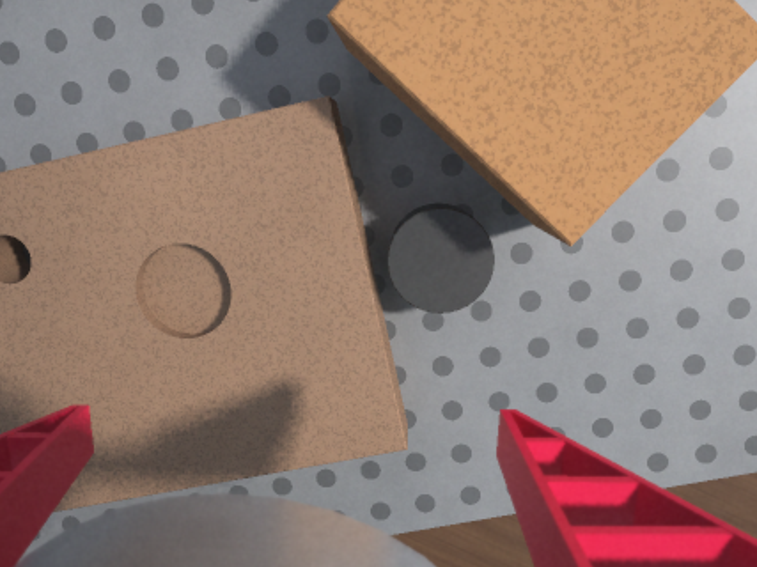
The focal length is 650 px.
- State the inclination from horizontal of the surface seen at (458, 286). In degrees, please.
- 0°
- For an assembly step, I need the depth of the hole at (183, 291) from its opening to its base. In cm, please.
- 0.6 centimetres
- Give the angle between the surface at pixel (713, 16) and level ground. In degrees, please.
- 0°
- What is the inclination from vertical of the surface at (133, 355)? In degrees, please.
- 90°
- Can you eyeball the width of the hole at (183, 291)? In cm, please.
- 3.1 centimetres
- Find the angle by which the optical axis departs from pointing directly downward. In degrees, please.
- 12°
